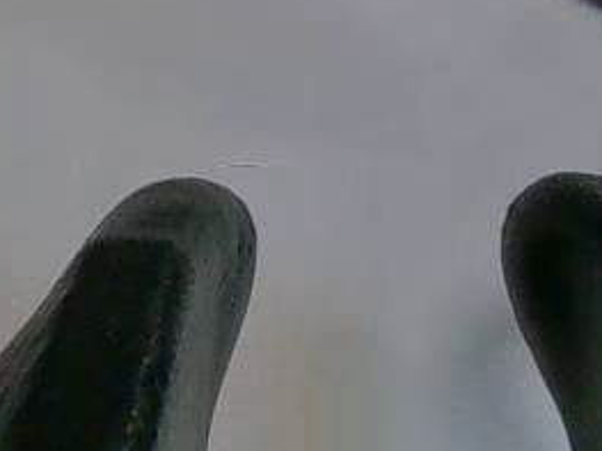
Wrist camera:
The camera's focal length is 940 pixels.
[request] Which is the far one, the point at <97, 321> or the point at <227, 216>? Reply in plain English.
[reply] From the camera's viewpoint, the farther of the point at <97, 321> and the point at <227, 216> is the point at <227, 216>.
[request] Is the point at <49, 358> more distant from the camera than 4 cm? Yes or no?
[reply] yes
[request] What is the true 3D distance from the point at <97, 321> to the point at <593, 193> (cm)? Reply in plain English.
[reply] The 3D distance between the point at <97, 321> and the point at <593, 193> comes to 5.1 cm.
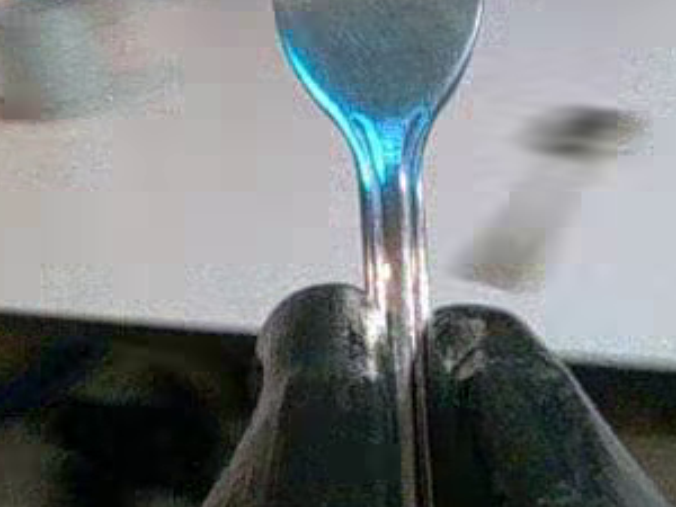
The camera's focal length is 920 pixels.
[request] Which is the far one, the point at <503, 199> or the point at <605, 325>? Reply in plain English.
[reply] From the camera's viewpoint, the farther of the point at <503, 199> and the point at <605, 325> is the point at <503, 199>.
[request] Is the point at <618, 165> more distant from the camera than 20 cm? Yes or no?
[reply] yes
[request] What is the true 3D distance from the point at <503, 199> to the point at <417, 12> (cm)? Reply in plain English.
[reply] The 3D distance between the point at <503, 199> and the point at <417, 12> comes to 28.8 cm.
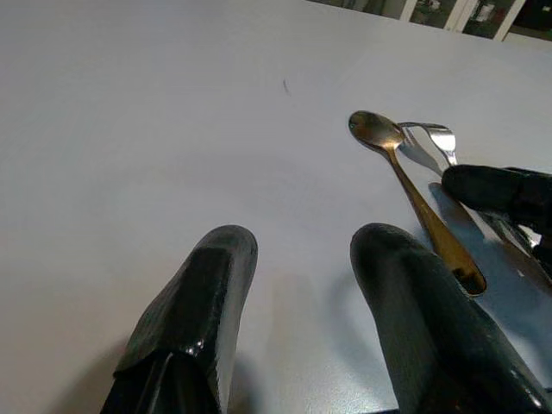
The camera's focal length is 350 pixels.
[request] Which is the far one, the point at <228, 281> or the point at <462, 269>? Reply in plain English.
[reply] From the camera's viewpoint, the farther of the point at <228, 281> and the point at <462, 269> is the point at <462, 269>.
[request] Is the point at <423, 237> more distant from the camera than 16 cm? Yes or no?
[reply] yes
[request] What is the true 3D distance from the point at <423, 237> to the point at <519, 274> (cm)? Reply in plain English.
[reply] The 3D distance between the point at <423, 237> and the point at <519, 274> comes to 5.7 cm.
